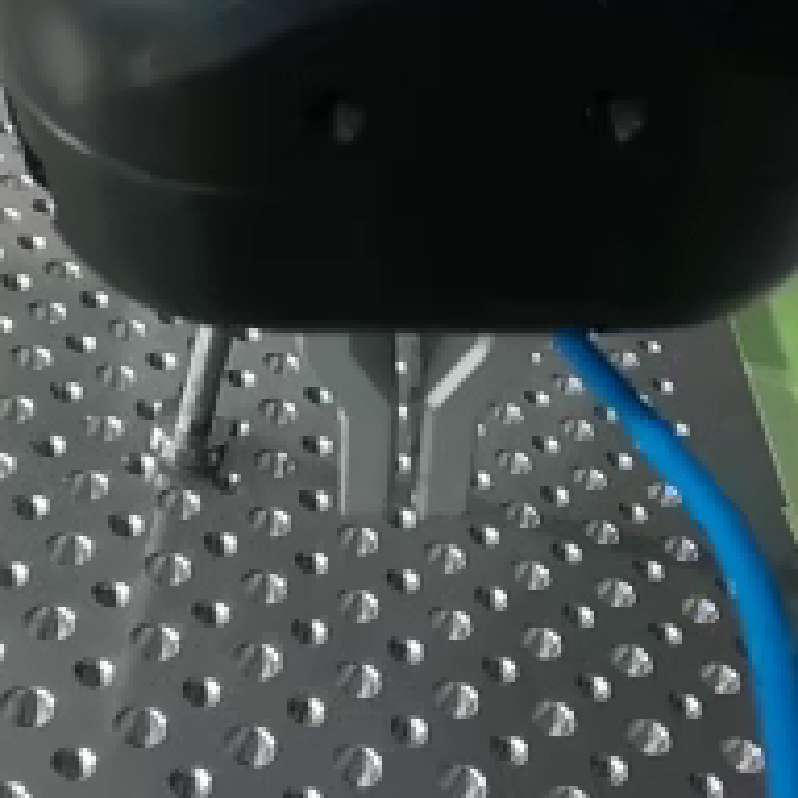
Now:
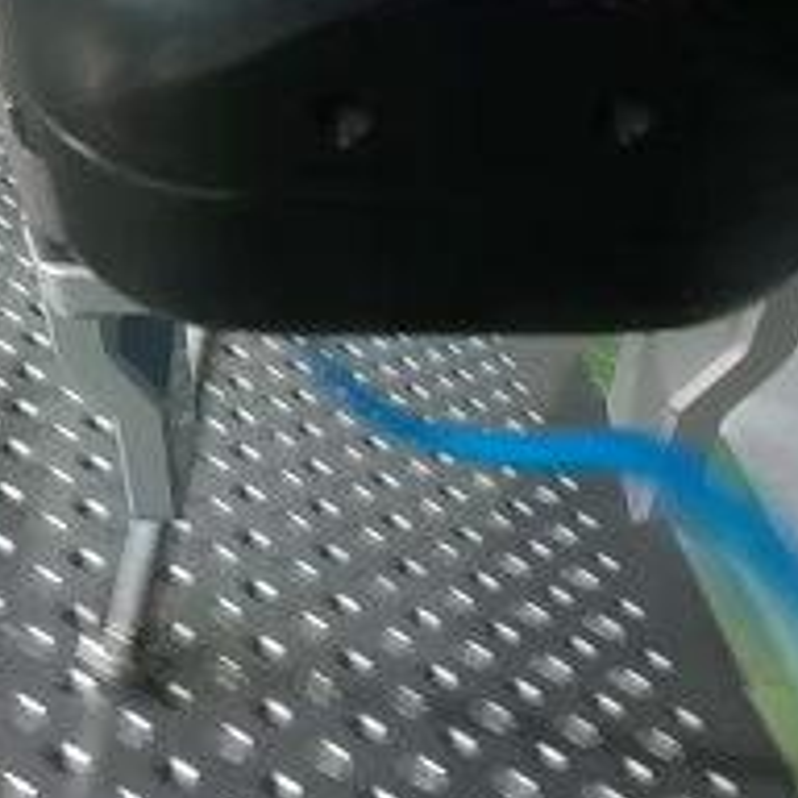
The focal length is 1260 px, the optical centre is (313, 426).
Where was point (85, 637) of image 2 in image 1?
[155, 427]
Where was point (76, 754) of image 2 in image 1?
[135, 520]
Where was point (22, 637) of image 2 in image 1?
[98, 424]
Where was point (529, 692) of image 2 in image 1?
[561, 496]
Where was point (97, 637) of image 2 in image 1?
[165, 427]
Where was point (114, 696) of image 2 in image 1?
[171, 475]
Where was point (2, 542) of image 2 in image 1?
[90, 343]
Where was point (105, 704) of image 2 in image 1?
[163, 481]
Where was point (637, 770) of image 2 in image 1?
[653, 569]
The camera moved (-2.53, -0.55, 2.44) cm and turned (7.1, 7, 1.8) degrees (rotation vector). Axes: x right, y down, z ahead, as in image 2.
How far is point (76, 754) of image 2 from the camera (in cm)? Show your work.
Same point in image 1: (135, 520)
Lens distortion: small
Corrected for the turn = (135, 520) rotated by (-7.1, -7, -1.8) degrees = (-25, 692)
Shift in x = -25 − 76 = -101 px
Pixels from centre = -25 − 313 = -338 px
Depth = (focal length × move right − pixels from centre × move ahead) ÷ shift = (1260 × (-2.53) − (-338) × 2.44) ÷ (-101) = (-3187.8 − (-824.72)) ÷ (-101) = -2363.08 ÷ (-101) = 23.4 cm
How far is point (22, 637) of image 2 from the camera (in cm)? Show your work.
Same point in image 1: (98, 424)
Lens distortion: small
Corrected for the turn = (98, 424) rotated by (-7.1, -7, -1.8) degrees = (-65, 593)
Shift in x = -65 − 22 = -87 px
Pixels from centre = -65 − 313 = -378 px
Depth = (focal length × move right − pixels from centre × move ahead) ÷ shift = (1260 × (-2.53) − (-378) × 2.44) ÷ (-87) = (-3187.8 − (-922.32)) ÷ (-87) = -2265.48 ÷ (-87) = 26.0 cm
